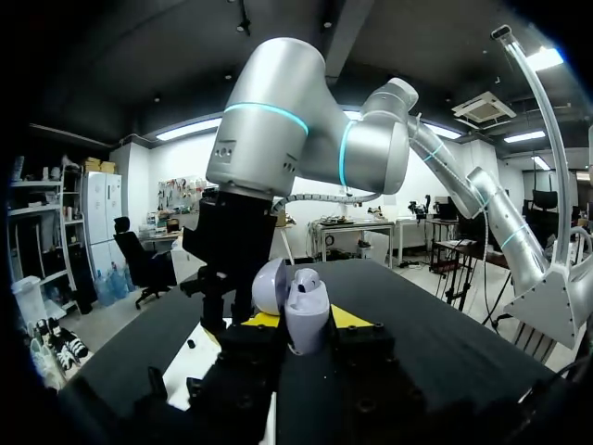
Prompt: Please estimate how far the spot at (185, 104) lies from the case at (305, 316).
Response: Approx. 3833 mm.

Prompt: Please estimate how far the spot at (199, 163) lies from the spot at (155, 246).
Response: Approx. 1766 mm.

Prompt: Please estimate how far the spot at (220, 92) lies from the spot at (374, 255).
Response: Approx. 3679 mm.

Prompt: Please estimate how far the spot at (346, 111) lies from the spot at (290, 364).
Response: Approx. 3251 mm.

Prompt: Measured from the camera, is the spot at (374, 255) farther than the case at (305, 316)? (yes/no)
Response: Yes.

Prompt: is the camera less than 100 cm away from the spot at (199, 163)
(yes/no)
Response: No.

